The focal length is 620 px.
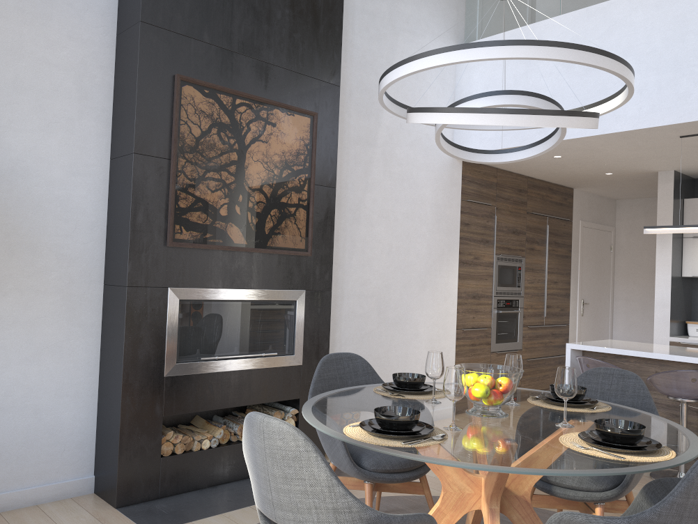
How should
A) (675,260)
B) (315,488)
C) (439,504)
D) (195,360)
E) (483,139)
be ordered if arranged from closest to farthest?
(315,488) → (439,504) → (195,360) → (483,139) → (675,260)

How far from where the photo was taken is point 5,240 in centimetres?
326

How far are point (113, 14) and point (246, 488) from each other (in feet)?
9.62

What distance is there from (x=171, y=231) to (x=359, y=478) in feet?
5.64

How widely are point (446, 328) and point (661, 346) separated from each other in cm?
181

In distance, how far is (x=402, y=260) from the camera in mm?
5390

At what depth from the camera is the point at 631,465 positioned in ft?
6.05

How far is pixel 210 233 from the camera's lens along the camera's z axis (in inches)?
146

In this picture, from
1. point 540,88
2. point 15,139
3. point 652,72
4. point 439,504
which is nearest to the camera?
point 439,504

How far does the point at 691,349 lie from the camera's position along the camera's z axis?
485cm

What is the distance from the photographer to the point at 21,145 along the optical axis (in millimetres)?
3306

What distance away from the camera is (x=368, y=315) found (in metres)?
5.11

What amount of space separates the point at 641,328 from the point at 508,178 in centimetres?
312

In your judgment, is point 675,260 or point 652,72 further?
point 675,260

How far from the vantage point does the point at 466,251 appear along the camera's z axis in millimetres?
6028

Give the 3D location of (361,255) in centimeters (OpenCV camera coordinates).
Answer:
(11, -5, 505)

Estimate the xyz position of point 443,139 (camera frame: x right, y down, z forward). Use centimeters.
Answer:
(40, -52, 264)

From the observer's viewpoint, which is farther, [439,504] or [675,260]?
[675,260]

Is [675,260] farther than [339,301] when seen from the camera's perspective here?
Yes

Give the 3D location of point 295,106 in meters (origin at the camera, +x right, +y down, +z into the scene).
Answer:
(-0.36, -1.05, 4.16)

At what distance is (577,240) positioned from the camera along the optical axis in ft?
24.8

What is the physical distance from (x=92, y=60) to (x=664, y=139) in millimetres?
4203

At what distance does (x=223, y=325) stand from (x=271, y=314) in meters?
0.36
